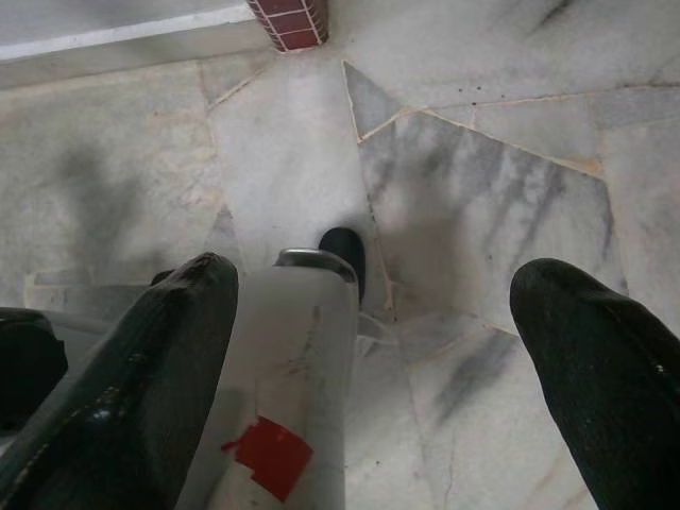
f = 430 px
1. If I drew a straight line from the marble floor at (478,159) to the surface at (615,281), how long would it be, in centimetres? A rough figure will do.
25
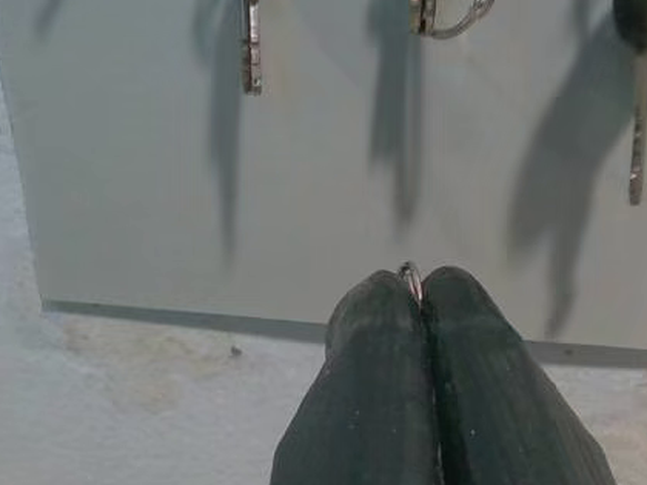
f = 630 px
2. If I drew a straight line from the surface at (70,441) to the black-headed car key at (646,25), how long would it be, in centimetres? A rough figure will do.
28
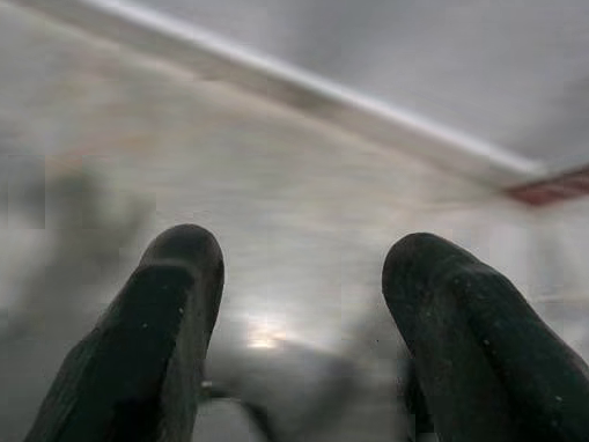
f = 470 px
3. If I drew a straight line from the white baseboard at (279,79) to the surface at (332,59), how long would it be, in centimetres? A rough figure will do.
9
